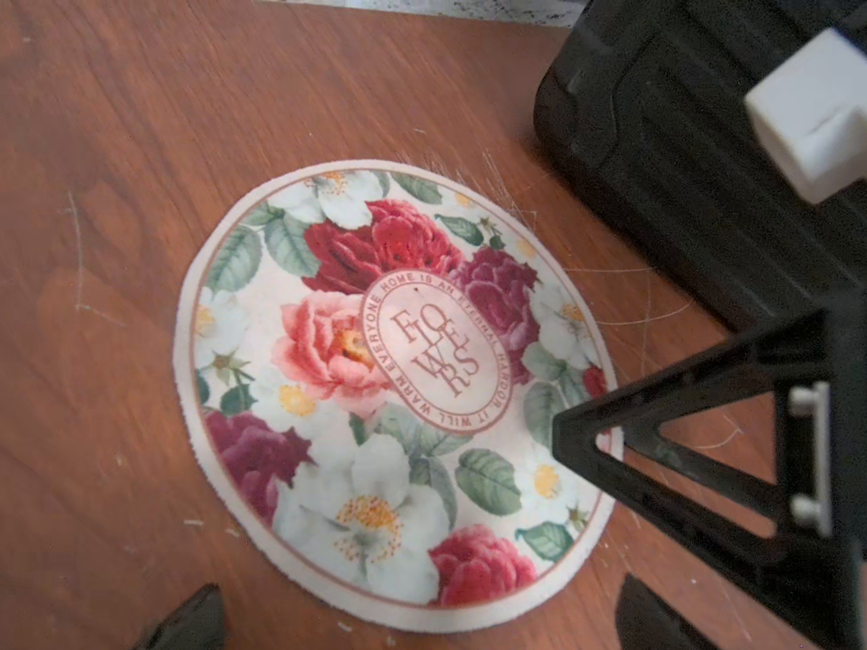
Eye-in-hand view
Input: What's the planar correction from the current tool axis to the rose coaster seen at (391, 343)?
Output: left: 1.3 cm / up: 2.7 cm
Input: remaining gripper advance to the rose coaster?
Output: ~7.5 cm
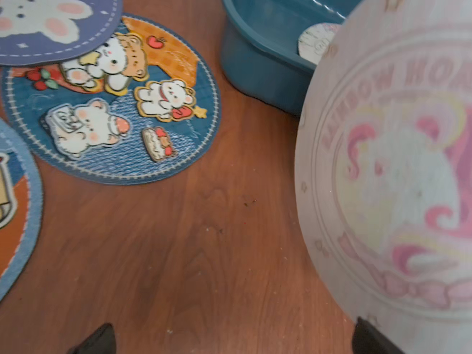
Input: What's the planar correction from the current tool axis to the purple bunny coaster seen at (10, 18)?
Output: left: 19.4 cm / up: 11.9 cm
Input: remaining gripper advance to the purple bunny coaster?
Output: ~18.6 cm
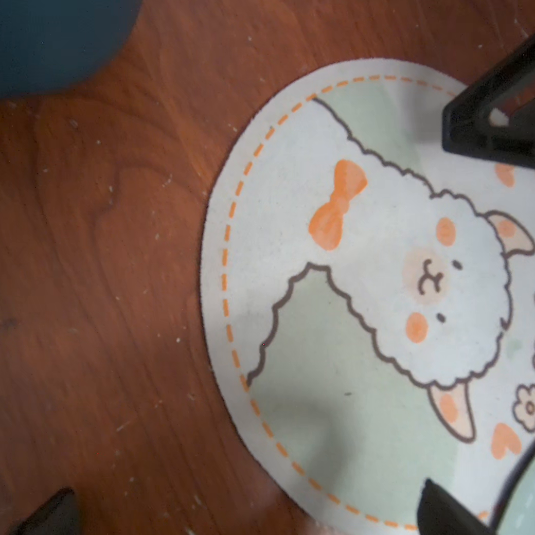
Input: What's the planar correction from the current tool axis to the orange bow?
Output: right: 2.7 cm / up: 5.2 cm
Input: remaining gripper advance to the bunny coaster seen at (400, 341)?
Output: ~4.7 cm
